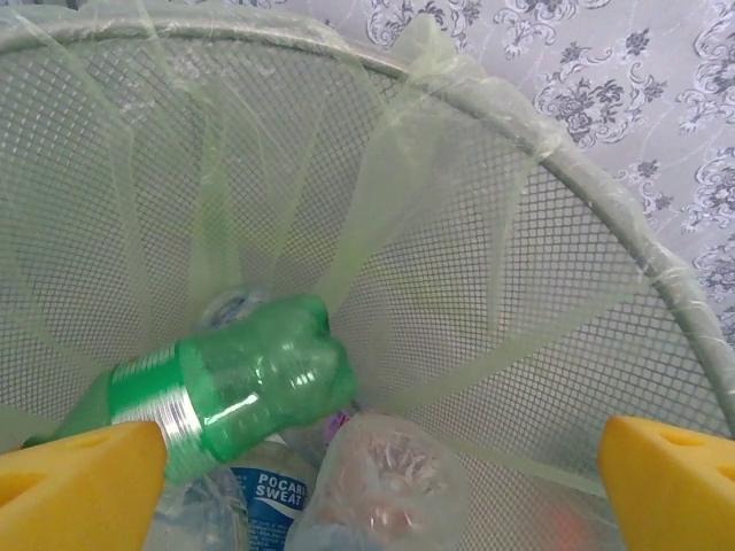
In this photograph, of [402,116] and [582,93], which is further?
[582,93]

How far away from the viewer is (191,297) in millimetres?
266

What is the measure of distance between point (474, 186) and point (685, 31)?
16.8 cm

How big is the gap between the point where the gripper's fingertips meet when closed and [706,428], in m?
0.096

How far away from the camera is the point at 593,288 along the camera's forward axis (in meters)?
0.154

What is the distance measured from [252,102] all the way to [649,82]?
228mm

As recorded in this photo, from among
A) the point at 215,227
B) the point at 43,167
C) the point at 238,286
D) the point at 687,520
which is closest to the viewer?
the point at 687,520

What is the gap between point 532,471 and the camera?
0.622 feet

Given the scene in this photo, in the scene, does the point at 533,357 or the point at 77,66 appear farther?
the point at 533,357

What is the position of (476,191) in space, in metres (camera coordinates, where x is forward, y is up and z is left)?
(0.173, 0.033, -0.039)

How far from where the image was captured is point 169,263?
0.230 meters

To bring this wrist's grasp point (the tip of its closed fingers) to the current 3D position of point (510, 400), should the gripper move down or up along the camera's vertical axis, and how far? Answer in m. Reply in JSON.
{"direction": "down", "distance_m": 0.020}

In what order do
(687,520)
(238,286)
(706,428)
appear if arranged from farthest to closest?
1. (238,286)
2. (706,428)
3. (687,520)

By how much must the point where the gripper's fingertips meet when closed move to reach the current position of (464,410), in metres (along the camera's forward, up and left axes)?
(0.142, -0.035, -0.046)

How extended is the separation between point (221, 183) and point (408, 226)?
8.6cm

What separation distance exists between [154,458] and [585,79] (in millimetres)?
291

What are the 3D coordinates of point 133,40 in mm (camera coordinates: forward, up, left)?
(145, 76, 78)

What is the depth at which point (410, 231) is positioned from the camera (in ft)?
0.667

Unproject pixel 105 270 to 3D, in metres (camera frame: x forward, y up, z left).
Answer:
(0.204, 0.003, 0.122)

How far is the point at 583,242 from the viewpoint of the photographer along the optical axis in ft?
0.504

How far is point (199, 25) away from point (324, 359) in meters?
0.123

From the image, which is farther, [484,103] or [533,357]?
[533,357]

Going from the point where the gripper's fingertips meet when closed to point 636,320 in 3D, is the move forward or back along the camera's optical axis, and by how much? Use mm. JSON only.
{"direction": "forward", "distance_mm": 49}

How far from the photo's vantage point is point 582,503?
0.159 m

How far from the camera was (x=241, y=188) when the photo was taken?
0.206m

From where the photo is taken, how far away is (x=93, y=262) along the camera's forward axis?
0.195 m

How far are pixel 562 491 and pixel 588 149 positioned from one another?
8.85 inches
